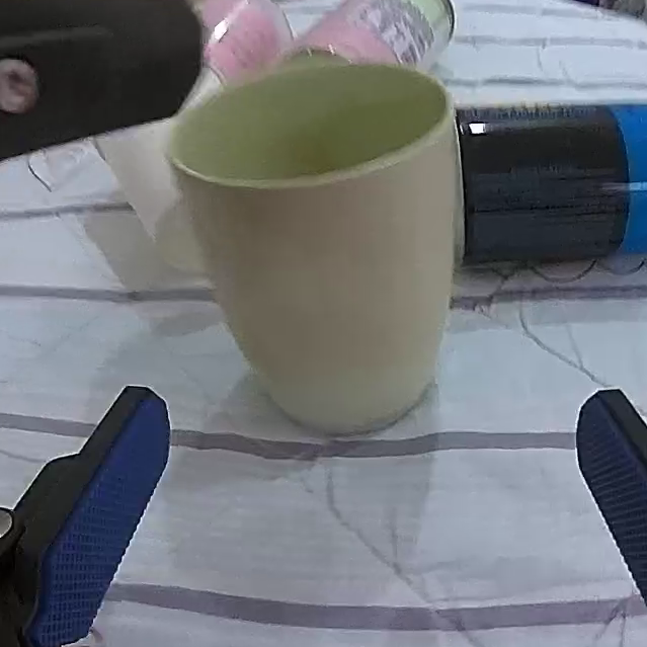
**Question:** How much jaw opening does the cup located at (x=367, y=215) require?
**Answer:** 2.7 inches

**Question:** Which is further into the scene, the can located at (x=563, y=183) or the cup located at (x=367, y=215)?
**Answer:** the can

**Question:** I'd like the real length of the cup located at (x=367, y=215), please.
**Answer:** 4.6 inches

